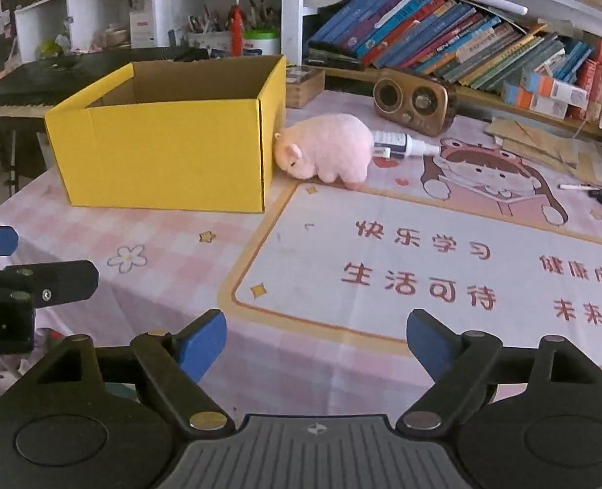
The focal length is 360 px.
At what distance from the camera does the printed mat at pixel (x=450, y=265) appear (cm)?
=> 30.8 centimeters
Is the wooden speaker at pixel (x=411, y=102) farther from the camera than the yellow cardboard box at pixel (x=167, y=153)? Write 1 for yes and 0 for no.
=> 1
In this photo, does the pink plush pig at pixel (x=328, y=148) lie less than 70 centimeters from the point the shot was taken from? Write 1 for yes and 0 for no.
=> 1
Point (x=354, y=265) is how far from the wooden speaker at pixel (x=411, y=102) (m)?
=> 0.345 meters
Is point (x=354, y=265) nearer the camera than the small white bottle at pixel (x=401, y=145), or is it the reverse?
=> point (x=354, y=265)
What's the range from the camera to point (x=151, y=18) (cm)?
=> 80.2 centimeters
